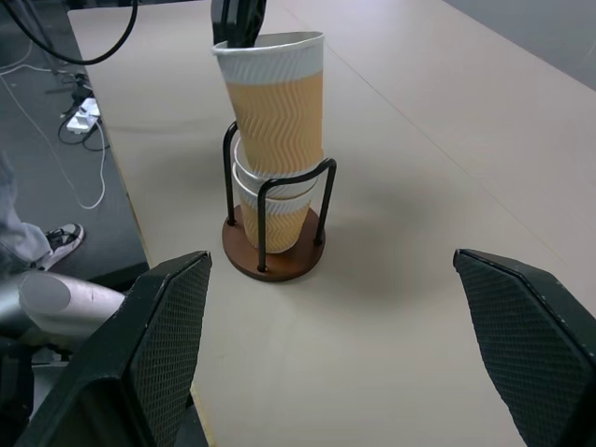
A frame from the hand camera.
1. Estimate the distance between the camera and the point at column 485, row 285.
about 9 centimetres
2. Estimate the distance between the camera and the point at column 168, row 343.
about 7 centimetres
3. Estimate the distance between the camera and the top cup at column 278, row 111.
about 23 centimetres
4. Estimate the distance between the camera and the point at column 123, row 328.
about 6 centimetres
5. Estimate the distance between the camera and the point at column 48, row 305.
about 38 centimetres
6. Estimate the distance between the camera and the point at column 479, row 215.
about 42 centimetres
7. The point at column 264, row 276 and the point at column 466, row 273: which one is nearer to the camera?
the point at column 466, row 273
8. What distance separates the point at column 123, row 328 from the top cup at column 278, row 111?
about 19 centimetres
